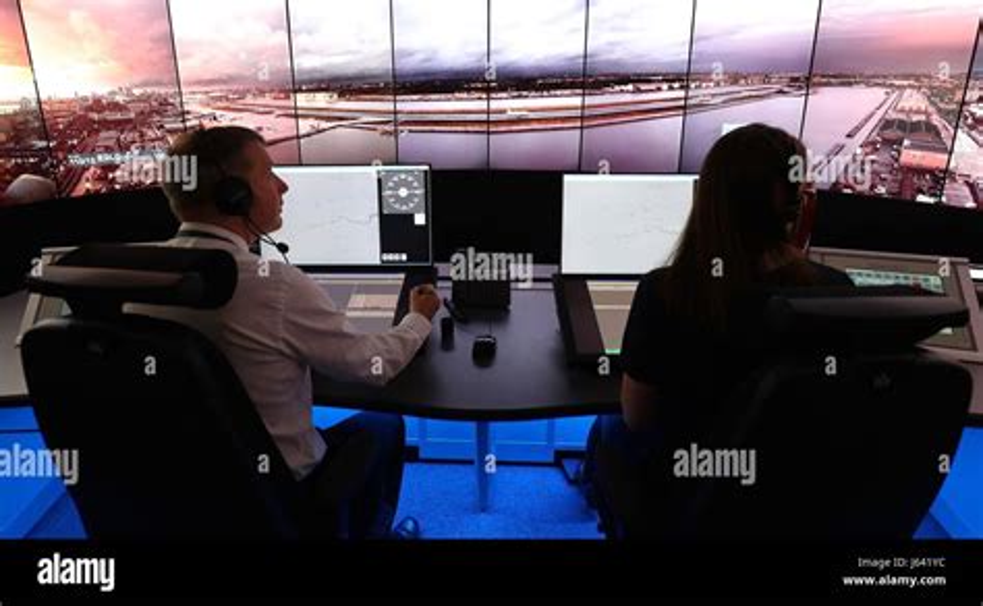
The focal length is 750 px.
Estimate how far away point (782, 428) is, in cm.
128.7
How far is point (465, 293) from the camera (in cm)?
240.0
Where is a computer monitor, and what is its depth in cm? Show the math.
Position in the image: (355, 216)
Edges: (283, 216), (428, 216)
Size in the image = 428 - 283 = 145 px
Real size ≈ 46.3 cm
Depth = focal length · real size / size in the image = 750 · 46.3 / 145 = 239.5 cm
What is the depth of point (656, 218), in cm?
232.4
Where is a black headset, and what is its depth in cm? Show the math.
Position in the image: (235, 194)
Edges: (195, 131), (287, 262)
Size in the image = √((287 - 195)² + (262 - 131)²) = 160 px
Real size ≈ 35.5 cm
Depth = focal length · real size / size in the image = 750 · 35.5 / 160 = 166.4 cm
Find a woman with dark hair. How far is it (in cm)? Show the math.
Position in the image: (706, 308)
Edges: (602, 524), (789, 138)
Size in the image = √((789 - 602)² + (524 - 138)²) = 429 px
Real size ≈ 86.6 cm
Depth = focal length · real size / size in the image = 750 · 86.6 / 429 = 151.4 cm
